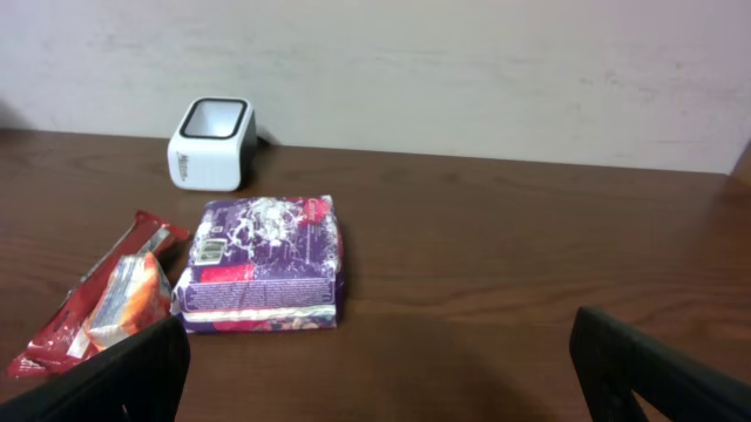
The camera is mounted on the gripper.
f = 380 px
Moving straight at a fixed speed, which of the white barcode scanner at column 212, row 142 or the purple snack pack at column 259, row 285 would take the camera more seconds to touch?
The white barcode scanner.

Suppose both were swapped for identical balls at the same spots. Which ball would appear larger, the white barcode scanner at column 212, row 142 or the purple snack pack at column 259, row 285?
The purple snack pack.

